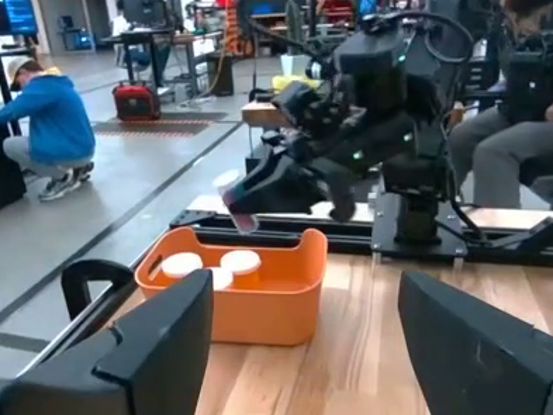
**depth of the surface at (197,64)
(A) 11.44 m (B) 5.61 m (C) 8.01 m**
(B) 5.61 m

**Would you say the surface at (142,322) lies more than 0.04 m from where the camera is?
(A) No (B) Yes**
(B) Yes

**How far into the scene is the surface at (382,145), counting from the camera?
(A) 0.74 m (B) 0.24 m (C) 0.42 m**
(C) 0.42 m

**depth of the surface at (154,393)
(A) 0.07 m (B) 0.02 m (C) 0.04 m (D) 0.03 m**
(A) 0.07 m

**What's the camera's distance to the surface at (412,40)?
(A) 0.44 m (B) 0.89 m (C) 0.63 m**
(A) 0.44 m

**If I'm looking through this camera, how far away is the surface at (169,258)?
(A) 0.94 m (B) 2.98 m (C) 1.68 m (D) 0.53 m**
(D) 0.53 m

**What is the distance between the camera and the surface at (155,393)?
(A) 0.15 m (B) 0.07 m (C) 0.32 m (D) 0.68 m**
(B) 0.07 m

